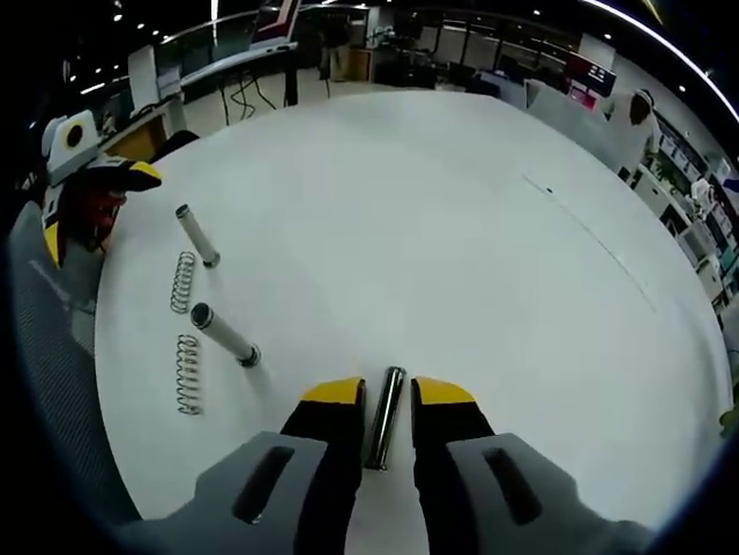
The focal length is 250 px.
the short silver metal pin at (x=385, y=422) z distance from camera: 11 cm.
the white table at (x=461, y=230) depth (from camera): 21 cm.
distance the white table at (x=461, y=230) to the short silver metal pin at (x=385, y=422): 17 cm.
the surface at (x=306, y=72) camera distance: 349 cm.
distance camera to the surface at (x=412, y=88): 368 cm.
